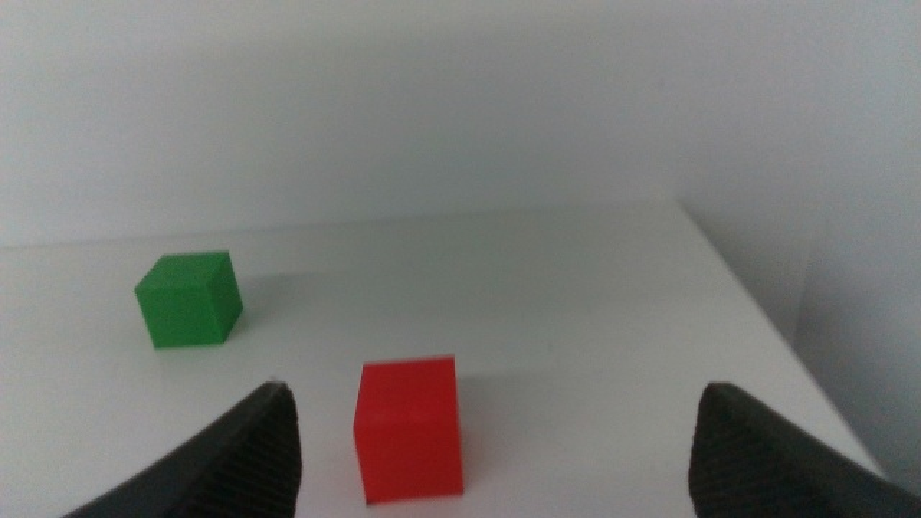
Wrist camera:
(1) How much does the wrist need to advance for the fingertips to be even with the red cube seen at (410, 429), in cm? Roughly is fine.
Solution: 16
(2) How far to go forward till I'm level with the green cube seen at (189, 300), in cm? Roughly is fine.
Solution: 31
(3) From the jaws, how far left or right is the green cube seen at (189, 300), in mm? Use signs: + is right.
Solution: -195
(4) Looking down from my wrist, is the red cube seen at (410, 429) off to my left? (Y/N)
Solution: Y.
